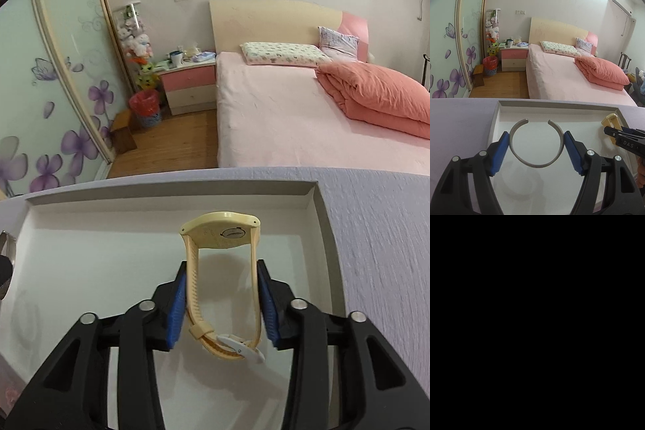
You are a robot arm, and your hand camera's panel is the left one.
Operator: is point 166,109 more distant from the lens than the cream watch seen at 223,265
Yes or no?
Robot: yes
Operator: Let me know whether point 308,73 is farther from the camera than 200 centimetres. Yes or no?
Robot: no
